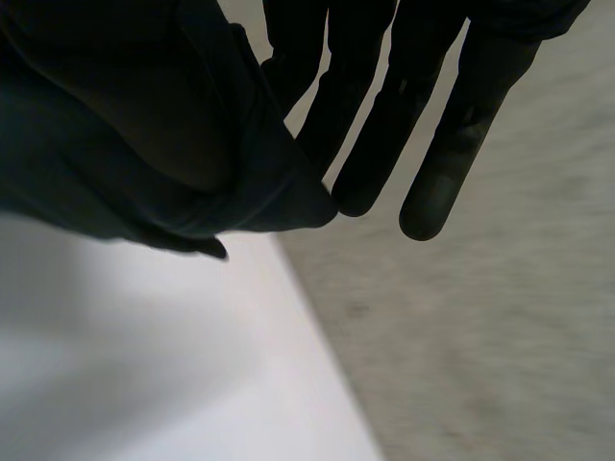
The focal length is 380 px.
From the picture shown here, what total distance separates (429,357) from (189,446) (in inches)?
12.88

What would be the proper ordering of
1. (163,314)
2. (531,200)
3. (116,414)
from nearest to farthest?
(116,414), (163,314), (531,200)

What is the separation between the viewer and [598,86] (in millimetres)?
463

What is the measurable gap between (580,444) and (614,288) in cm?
18.6

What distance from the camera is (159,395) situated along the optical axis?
35.3 cm

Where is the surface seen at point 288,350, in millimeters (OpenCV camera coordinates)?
(-21, 166, 513)

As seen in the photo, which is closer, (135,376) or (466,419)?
(135,376)

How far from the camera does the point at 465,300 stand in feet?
1.663

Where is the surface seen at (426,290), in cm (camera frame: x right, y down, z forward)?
(17.1, 8.8, 52.9)

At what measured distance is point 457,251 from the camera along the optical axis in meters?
0.516

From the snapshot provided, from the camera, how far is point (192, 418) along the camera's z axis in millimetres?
367

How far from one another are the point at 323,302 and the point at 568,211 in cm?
35.1

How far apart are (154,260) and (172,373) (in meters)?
0.119

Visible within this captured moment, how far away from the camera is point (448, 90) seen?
1.769 feet

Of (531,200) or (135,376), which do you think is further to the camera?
(531,200)

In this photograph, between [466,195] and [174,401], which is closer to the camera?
[174,401]

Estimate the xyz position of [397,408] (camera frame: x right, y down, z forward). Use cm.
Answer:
(13.2, 25.7, 53.2)

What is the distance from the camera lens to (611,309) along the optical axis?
17.28 inches

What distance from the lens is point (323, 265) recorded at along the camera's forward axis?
599mm

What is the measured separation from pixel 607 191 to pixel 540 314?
0.168 m

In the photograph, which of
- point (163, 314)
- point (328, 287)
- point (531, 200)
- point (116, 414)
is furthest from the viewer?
point (328, 287)

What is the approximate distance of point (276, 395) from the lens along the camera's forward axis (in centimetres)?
45.7

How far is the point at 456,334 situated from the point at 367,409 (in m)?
0.171
